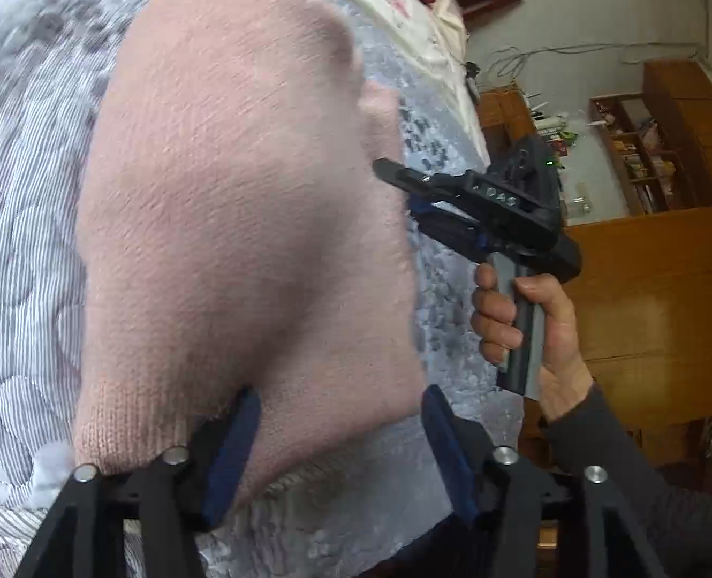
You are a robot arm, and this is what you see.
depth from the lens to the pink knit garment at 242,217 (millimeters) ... 95
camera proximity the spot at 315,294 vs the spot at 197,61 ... spot at 197,61
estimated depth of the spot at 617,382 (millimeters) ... 1229
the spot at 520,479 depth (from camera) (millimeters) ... 59
